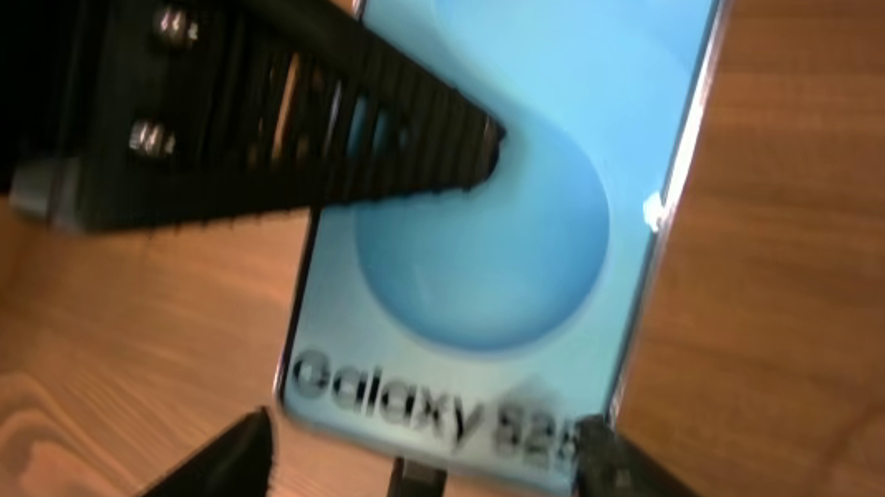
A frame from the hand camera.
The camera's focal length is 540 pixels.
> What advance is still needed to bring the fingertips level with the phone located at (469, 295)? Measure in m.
0.024
